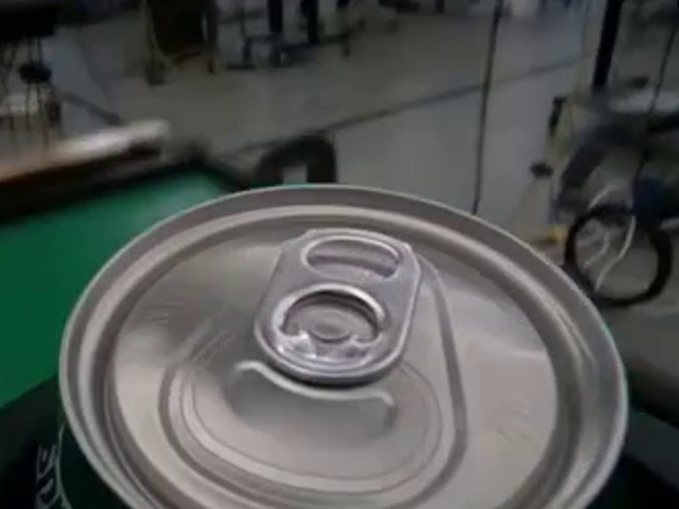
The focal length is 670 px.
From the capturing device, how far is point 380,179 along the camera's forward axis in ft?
9.45

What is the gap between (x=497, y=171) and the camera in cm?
293.1

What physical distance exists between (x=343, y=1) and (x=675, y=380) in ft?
16.39

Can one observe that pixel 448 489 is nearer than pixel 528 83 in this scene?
Yes

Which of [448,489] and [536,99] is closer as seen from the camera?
[448,489]

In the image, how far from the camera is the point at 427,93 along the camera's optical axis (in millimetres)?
3919

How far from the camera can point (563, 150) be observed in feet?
10.25

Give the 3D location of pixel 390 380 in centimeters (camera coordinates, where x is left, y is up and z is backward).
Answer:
(-0.5, -1.3, -7.2)

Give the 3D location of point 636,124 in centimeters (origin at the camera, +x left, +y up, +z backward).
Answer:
(-126.9, 56.5, -318.4)

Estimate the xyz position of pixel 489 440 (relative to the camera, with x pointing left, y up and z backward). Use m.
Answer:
(-0.014, -0.018, -0.068)

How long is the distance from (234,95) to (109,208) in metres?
3.56

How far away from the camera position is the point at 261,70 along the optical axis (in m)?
4.44

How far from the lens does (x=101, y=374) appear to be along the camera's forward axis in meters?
0.07

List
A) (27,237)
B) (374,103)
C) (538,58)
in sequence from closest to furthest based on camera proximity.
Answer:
(27,237), (374,103), (538,58)

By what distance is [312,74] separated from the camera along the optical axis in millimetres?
4341

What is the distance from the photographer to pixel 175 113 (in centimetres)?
369.2

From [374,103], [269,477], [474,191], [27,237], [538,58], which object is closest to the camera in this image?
[269,477]

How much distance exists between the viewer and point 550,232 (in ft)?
8.01

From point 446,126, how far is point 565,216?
104.9 cm

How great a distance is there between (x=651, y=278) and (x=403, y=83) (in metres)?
2.30

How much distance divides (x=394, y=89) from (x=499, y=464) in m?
4.08

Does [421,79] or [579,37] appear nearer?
[421,79]

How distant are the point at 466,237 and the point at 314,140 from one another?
1.740 ft
